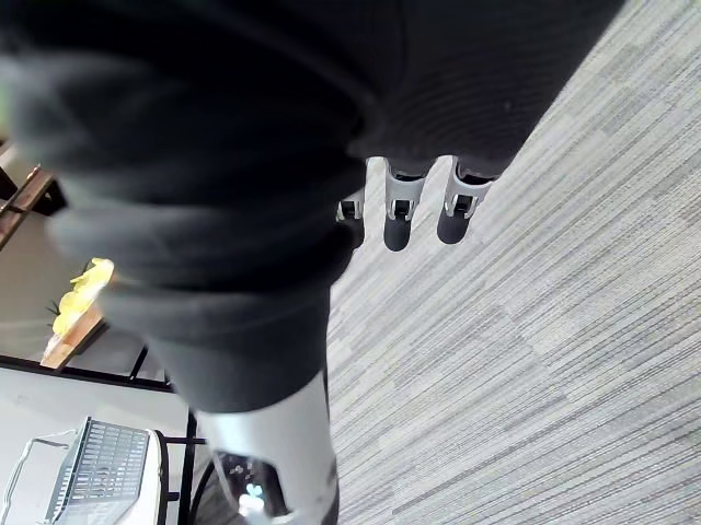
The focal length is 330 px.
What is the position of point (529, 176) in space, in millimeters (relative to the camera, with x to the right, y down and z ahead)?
(367, -194, 647)

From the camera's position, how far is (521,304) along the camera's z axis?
0.59 meters

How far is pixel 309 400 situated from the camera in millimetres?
77

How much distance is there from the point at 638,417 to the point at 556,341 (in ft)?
0.45

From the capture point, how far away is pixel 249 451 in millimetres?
71

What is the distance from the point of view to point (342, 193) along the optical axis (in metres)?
0.06

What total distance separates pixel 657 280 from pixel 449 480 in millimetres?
465

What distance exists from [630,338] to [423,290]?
376 mm

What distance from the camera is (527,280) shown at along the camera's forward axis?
1.960 feet

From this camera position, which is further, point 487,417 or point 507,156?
point 487,417

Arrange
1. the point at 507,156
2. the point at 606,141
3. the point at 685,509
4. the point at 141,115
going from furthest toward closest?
the point at 606,141 > the point at 685,509 > the point at 507,156 > the point at 141,115

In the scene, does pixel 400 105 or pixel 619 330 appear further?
pixel 619 330

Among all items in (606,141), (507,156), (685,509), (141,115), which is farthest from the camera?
(606,141)

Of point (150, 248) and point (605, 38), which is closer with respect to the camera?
point (150, 248)

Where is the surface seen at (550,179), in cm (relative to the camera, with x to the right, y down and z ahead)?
(38.8, -17.8, 61.5)

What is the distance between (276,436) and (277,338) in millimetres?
24

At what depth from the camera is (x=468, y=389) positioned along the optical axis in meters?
0.62

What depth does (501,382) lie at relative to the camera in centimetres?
58.1

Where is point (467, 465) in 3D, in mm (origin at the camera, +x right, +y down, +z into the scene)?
(222, 337, 586)

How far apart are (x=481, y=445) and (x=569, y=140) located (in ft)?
1.89

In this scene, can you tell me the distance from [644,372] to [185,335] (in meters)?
0.60

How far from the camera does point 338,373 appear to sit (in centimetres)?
91.4

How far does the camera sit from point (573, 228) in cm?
56.5
